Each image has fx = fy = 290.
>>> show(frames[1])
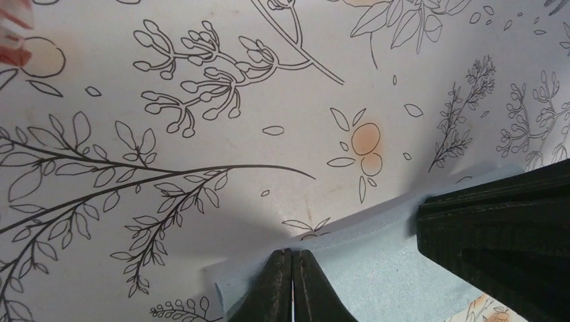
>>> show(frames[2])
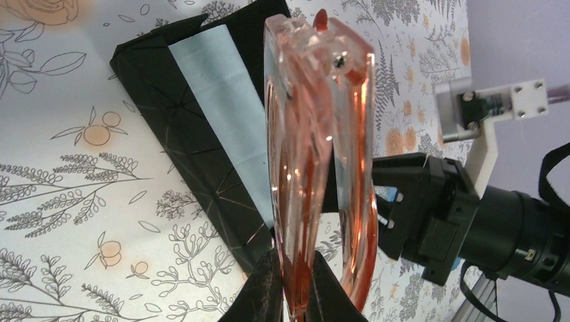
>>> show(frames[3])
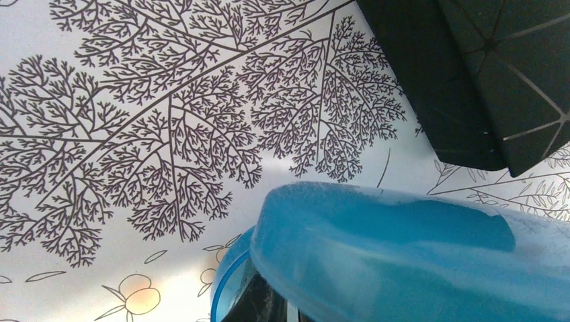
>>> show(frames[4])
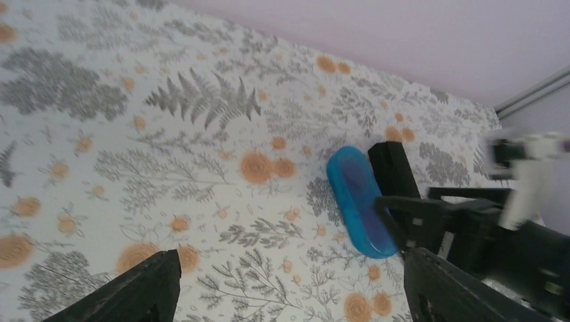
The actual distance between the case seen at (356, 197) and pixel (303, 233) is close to 8.9 cm.
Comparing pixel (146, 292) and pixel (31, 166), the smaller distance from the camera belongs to pixel (146, 292).
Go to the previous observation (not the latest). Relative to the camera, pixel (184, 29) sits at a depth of 8.6 cm.
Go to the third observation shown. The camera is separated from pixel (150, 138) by 8.9 cm.
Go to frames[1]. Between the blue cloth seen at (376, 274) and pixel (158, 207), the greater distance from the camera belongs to the blue cloth seen at (376, 274).
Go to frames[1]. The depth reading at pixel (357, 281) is 11.2 cm.
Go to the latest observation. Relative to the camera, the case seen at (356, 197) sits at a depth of 39.5 cm.
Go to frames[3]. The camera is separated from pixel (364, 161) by 11.3 cm.
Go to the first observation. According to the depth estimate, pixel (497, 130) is 13.3 cm from the camera.
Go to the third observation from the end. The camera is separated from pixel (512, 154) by 53.7 cm.
